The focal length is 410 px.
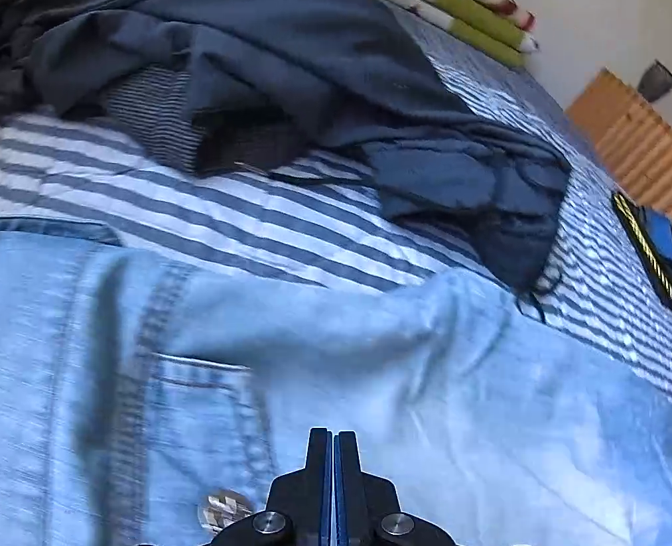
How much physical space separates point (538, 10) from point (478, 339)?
1996 mm

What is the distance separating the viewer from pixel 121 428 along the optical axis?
117 mm

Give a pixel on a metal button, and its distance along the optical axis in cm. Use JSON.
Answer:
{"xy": [221, 508], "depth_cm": 11.7}

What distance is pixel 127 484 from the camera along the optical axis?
10.8cm

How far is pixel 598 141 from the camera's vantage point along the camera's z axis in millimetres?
1220

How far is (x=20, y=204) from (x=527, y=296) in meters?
0.358

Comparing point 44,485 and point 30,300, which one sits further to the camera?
point 30,300

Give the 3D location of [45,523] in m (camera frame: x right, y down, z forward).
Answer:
(-0.086, 0.070, 0.080)

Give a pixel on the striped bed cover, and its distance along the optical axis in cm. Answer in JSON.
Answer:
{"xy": [65, 173], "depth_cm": 20.3}

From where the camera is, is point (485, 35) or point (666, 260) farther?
point (485, 35)

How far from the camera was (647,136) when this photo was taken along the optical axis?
0.996 m

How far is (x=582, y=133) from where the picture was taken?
1239 mm

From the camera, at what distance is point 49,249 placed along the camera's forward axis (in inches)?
5.28

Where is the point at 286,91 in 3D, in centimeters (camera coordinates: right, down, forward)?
(-2.9, -11.1, 23.1)

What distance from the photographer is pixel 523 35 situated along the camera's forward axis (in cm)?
121.8

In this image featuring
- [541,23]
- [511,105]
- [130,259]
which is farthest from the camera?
[541,23]

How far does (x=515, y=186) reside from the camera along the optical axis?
27.9 cm

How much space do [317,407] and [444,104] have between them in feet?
0.807

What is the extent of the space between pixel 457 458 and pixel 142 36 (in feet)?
0.976
